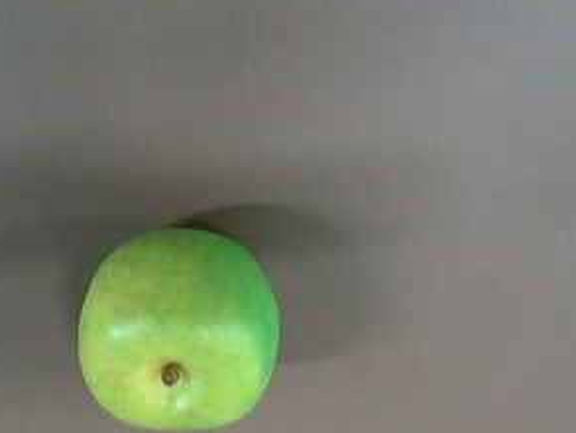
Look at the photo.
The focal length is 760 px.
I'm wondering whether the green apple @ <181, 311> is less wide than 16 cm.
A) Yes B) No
A)
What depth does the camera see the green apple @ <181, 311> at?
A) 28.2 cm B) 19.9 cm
A)
